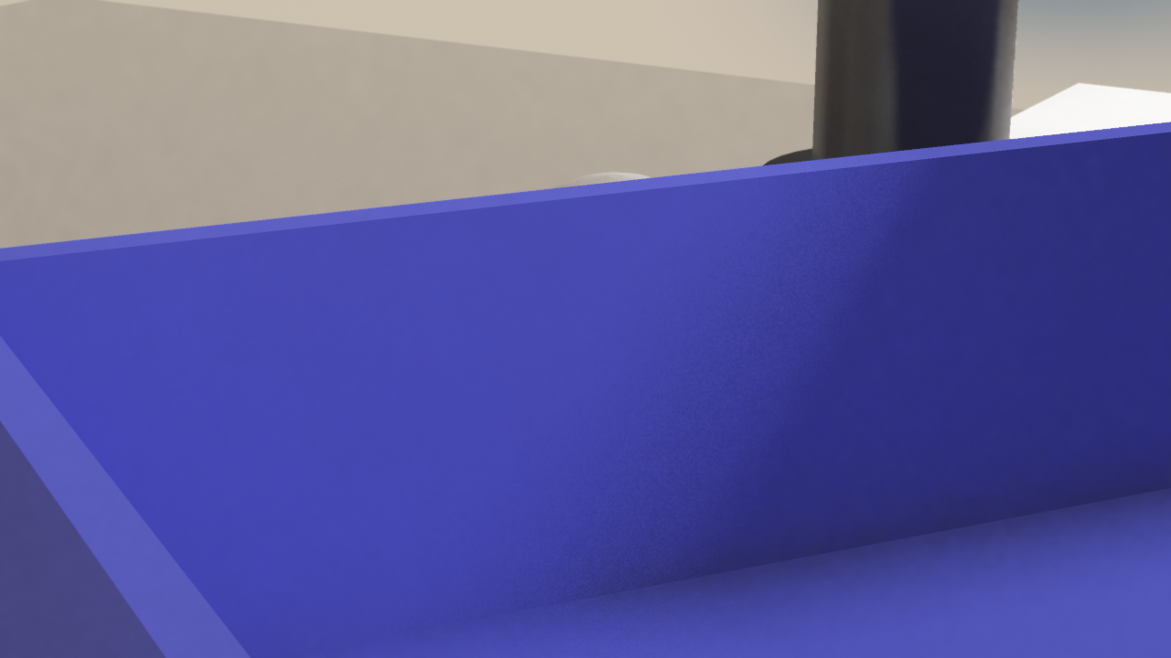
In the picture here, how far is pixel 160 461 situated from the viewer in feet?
1.198

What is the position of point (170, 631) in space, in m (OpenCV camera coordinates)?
(-0.040, 0.029, 0.223)

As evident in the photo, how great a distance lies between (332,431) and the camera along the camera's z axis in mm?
377

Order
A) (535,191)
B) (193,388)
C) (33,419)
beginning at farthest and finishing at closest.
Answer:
(535,191) > (193,388) > (33,419)

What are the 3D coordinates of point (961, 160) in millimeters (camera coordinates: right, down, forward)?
(67, -30, 415)

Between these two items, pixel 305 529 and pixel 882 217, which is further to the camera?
pixel 882 217

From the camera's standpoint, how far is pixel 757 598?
0.407 m

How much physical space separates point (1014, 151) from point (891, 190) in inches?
1.03

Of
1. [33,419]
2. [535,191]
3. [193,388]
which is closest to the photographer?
[33,419]

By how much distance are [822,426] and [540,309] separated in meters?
0.063

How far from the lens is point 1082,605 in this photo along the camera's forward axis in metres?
0.405

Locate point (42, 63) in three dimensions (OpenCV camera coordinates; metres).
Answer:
(-1.285, -0.629, 5.542)

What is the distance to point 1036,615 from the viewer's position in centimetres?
40.1

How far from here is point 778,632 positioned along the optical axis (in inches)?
15.50

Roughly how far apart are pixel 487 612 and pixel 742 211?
0.266 ft

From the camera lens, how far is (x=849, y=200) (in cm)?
40.7

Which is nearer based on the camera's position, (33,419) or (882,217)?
(33,419)

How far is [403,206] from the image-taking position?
37.7cm

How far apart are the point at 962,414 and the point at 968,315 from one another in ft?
0.062

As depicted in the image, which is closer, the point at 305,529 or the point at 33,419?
the point at 33,419

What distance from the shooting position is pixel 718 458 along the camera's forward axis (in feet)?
1.347

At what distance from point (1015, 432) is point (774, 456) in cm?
5.2

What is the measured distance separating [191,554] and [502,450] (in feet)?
0.179
